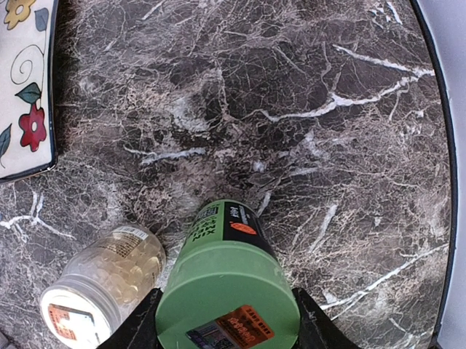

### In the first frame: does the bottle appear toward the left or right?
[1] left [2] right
1

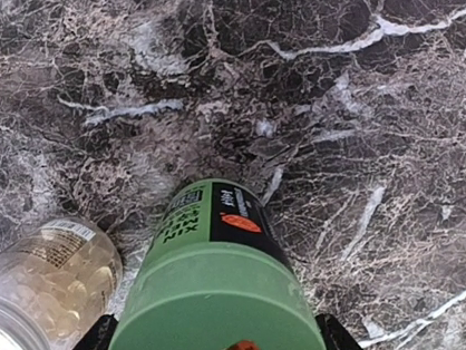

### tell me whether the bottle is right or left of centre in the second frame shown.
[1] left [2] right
1

